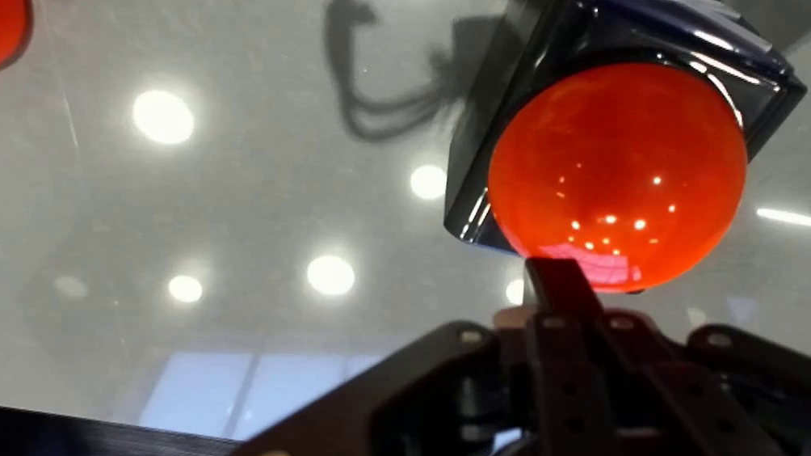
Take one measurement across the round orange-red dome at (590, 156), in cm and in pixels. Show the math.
True size ≈ 7.8 cm
Endpoints: (511, 121), (731, 220)
Size in pixels = √((731 - 511)² + (220 - 121)²) = 241 px
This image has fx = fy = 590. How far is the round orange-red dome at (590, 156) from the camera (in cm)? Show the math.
Distance from the camera = focal length · true size / size in pixels = 590 · 7.8 / 241 = 19.1 cm
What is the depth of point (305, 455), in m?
0.087
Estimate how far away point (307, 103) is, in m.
0.298
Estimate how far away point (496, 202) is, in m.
0.208
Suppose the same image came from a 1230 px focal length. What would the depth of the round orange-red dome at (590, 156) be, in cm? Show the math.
Distance from the camera = focal length · true size / size in pixels = 1230 · 7.8 / 241 = 39.8 cm
